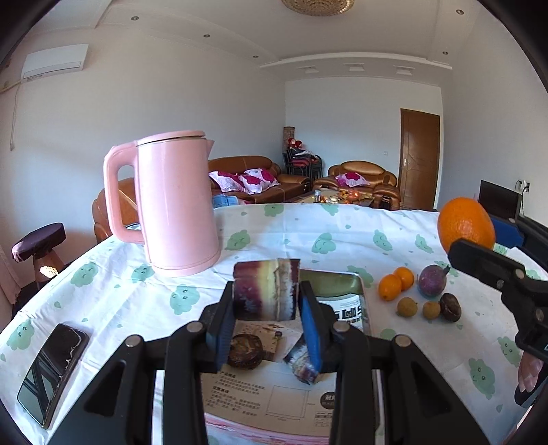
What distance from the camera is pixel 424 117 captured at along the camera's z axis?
283.0 cm

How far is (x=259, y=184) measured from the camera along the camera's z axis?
2.805 metres

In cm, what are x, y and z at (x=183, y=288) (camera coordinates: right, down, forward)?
(-12.6, 8.2, 28.9)

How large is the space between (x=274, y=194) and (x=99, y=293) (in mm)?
2573

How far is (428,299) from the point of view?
0.243 m

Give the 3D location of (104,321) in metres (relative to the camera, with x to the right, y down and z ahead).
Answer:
(-0.222, 0.118, 0.202)

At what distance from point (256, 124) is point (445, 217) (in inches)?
161.09

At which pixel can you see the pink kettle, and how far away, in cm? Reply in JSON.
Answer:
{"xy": [175, 205], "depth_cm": 29.6}

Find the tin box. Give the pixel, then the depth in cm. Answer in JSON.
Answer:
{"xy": [356, 284], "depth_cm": 24.2}

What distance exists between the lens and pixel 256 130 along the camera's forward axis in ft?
11.927

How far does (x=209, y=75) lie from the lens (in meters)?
2.422

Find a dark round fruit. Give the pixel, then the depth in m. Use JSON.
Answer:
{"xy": [245, 347], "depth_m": 0.172}

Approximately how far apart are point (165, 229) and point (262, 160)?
3.491 m

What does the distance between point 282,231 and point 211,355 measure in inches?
15.00

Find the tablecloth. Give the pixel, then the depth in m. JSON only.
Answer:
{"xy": [113, 298], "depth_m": 0.248}

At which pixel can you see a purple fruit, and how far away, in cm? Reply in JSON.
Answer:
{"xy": [432, 281], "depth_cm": 23.4}

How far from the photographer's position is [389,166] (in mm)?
3570

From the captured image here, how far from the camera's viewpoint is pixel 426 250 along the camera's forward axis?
0.389 metres

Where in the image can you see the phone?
(51, 370)

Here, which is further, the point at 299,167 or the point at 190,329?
the point at 299,167

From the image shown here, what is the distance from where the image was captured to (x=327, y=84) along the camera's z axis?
3.586 m

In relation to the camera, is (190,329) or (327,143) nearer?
(190,329)

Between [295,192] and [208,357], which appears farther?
[295,192]
